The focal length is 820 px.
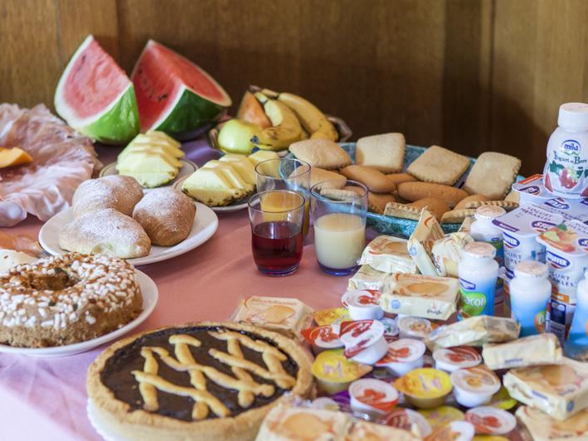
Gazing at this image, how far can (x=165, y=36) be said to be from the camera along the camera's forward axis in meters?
2.67

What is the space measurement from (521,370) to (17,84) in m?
1.93

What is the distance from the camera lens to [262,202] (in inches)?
62.8

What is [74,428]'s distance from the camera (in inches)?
45.1

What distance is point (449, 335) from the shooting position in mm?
1163

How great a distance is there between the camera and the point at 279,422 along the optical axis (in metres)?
1.00

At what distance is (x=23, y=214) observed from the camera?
1868mm

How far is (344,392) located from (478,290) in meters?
0.26

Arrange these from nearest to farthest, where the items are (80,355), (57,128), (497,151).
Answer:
(80,355) → (57,128) → (497,151)

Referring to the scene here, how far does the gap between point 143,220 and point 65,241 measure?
159mm

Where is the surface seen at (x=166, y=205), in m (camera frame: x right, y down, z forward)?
(-0.26, -0.03, 1.66)

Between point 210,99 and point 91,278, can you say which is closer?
point 91,278

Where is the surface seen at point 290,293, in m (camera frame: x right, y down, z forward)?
(-0.01, 0.14, 1.51)

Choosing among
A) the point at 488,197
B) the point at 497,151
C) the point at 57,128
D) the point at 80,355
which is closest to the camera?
the point at 80,355

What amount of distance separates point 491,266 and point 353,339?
0.23 metres

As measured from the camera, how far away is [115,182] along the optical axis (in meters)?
1.77

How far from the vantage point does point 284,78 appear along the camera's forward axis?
2990mm

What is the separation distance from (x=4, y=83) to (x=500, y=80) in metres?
1.72

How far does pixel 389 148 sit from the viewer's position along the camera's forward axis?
6.47ft

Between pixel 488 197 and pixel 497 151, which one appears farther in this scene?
pixel 497 151

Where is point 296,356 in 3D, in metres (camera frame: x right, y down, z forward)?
(0.00, 0.19, 1.17)

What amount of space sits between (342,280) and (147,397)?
1.87 ft
